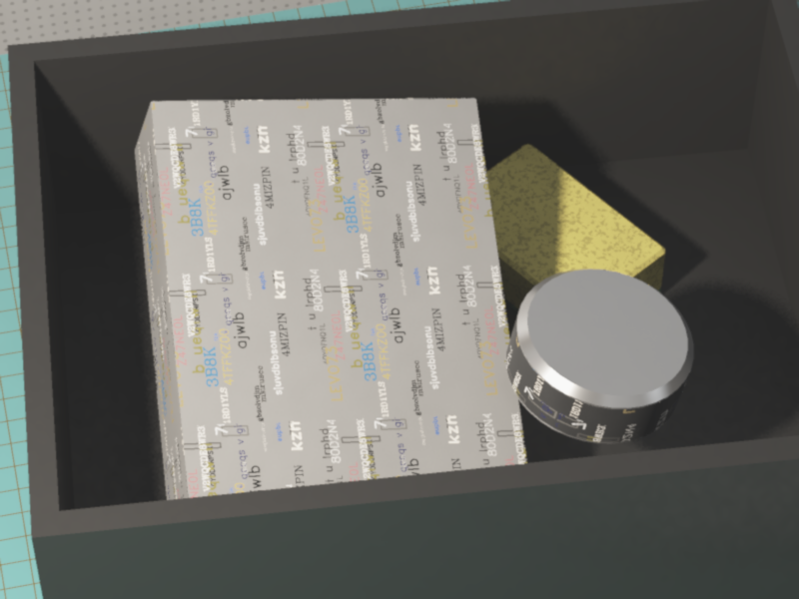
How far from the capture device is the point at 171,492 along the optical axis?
1293 mm

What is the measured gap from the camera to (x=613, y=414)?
1267mm

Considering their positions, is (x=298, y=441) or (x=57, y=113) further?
(x=57, y=113)

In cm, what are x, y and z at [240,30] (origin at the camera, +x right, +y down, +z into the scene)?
(-8.0, -13.6, 138.8)

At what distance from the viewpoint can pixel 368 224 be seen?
4.331 feet

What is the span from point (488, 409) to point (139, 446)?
0.187 meters

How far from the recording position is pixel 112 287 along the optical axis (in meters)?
1.434

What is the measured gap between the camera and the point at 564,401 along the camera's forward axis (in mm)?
1267

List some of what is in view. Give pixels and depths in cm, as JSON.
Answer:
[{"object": "can", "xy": [599, 355], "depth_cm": 127.6}]

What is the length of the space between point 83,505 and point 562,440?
0.239m

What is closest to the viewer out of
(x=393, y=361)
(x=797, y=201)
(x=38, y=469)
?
(x=38, y=469)

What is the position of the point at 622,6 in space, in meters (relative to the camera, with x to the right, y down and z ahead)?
(0.113, -0.149, 1.398)

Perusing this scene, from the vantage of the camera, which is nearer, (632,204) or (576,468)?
(576,468)

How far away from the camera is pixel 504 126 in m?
1.456

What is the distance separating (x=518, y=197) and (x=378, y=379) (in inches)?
6.87

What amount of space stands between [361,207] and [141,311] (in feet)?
0.529

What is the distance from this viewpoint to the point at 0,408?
54.64 inches

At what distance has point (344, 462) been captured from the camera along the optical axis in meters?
1.272
